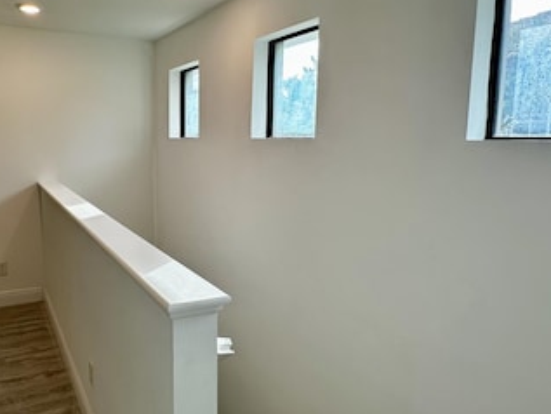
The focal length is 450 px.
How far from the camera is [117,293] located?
64.8 inches

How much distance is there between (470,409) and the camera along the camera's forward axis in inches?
70.8

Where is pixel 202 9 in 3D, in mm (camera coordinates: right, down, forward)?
(-572, -1483, 3293)

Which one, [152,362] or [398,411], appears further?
[398,411]

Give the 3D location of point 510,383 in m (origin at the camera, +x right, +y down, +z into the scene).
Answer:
(0.77, 0.59, 1.67)

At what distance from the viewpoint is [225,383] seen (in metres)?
3.50

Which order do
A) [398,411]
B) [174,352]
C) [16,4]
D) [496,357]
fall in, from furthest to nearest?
[16,4] > [398,411] > [496,357] > [174,352]

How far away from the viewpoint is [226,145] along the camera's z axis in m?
3.20

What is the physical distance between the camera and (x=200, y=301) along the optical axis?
1.13 meters

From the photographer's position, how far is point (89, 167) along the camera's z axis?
163 inches

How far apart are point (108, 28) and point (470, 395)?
3721 millimetres

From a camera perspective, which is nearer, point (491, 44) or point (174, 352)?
point (174, 352)

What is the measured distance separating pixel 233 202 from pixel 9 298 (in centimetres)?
243

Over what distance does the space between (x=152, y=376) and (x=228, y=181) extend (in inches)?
79.7

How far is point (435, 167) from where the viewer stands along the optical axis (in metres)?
1.84

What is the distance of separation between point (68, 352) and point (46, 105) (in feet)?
7.46

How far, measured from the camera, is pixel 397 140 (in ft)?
6.51

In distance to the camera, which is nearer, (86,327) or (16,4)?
(86,327)

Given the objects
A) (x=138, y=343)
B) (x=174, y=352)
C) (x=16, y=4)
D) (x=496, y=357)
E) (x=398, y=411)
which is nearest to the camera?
(x=174, y=352)

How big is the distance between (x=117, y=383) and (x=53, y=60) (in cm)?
325

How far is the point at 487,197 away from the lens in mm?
1686

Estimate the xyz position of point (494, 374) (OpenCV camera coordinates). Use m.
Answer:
(0.74, 0.58, 1.71)

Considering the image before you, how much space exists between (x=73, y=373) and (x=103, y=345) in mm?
961
